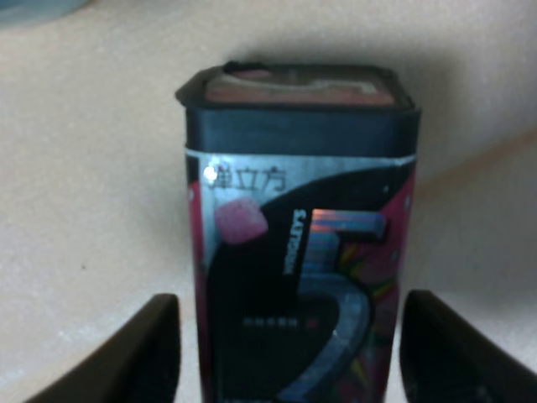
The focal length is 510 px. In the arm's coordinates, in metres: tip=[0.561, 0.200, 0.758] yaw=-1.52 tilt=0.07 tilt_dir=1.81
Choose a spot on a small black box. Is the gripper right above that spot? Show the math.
Small black box: pixel (298, 253)
Where the gripper would land: (286, 328)
Gap right in the picture ~ 0.003 m
Gap up in the picture ~ 0.029 m
Picture right, in the arm's axes = (cos(yaw), sin(yaw)) = (cos(-1.52), sin(-1.52)) = (0.051, -0.999)
Picture up, in the arm's axes = (-sin(yaw), cos(yaw)) = (0.999, 0.051)
Move = gap right * picture right + gap up * picture up = 0.003 * (0.051, -0.999) + 0.029 * (0.999, 0.051) = (0.029, -0.002) m
New position = tip + move = (0.561, 0.200) + (0.029, -0.002) = (0.590, 0.198) m
Length of the move = sqrt(0.029**2 + (-0.002)**2) = 0.029 m
Lined up (within 0.02 m)? 0.029 >= 0.02, so no
